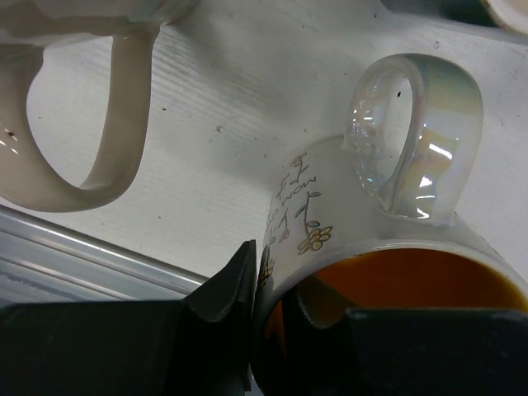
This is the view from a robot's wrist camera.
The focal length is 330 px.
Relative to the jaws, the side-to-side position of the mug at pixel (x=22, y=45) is 5.0 cm left.
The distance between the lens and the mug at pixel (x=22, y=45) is 6.6 cm.
